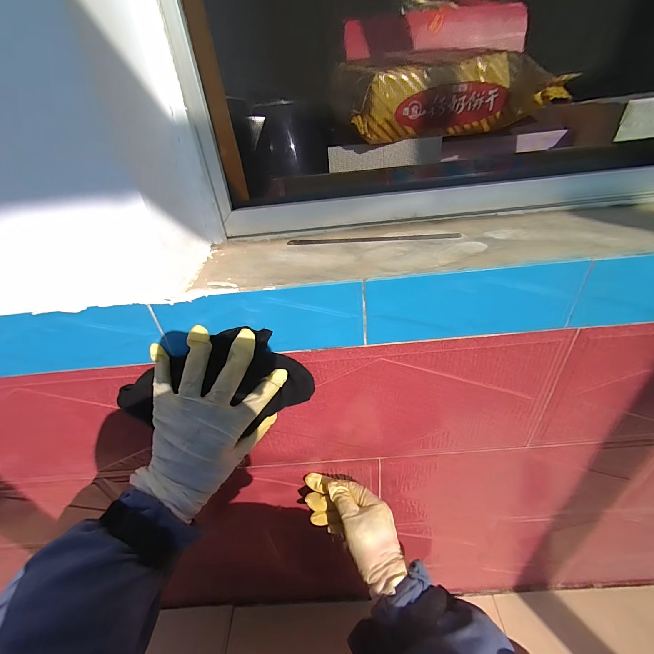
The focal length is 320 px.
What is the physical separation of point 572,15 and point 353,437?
2.772 feet

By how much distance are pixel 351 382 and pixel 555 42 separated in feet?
2.588

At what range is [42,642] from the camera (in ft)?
0.674

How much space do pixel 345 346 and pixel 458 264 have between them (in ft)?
0.432

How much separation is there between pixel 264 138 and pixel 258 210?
237 mm

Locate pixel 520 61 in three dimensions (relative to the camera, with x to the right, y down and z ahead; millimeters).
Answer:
(283, -388, 467)

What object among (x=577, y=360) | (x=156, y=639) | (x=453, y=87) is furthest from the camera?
(x=156, y=639)

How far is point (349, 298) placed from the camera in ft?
0.967

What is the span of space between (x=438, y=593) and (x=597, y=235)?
39.5cm

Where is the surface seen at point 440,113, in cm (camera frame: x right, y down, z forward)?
(16.9, -31.7, 47.6)

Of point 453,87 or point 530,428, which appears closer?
point 530,428

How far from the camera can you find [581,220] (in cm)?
34.1

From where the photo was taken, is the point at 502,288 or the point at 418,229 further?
the point at 418,229

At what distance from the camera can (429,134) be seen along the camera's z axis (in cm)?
49.0

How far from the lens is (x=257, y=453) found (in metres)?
0.424

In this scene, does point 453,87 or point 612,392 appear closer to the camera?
point 612,392

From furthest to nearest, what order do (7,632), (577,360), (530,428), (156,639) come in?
(156,639), (530,428), (577,360), (7,632)

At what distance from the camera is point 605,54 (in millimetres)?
569

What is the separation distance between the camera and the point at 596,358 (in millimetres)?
337

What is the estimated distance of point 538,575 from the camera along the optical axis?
0.747 metres

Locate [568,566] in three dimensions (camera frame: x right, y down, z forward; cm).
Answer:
(50.7, 50.4, 67.3)

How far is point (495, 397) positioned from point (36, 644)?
0.433 m

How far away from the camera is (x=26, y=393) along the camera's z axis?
352 millimetres
